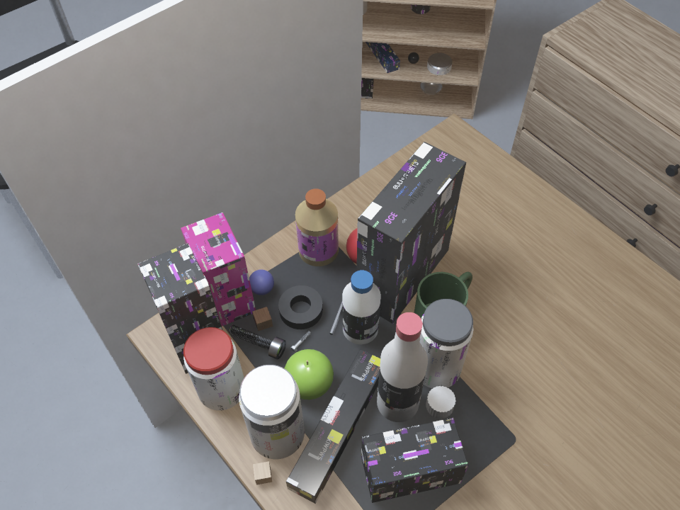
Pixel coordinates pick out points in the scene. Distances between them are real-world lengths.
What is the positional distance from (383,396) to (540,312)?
308 millimetres

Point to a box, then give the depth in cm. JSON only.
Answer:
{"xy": [413, 460], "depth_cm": 90.3}

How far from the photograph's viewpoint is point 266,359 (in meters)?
1.067

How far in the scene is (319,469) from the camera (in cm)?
94.0

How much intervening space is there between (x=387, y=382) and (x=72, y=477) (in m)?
1.300

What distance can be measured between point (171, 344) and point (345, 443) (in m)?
0.307

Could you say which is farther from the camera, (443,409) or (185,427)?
(185,427)

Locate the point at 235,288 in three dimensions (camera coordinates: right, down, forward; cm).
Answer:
(-15.0, 4.8, 103.6)

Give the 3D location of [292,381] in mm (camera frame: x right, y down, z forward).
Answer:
(-58, 155, 884)

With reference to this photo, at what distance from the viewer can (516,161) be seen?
128.5cm

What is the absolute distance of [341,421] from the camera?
0.977 metres

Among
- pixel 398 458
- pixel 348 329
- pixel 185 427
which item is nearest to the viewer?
pixel 398 458

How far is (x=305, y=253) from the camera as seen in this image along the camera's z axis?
114.1 cm

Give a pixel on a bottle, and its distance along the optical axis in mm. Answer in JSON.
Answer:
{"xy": [402, 370], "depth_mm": 887}

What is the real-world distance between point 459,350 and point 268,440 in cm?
27.2

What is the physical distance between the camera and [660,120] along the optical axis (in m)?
1.609

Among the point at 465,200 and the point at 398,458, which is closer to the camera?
the point at 398,458

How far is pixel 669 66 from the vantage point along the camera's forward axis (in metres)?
1.692

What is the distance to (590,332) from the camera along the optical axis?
1090 millimetres
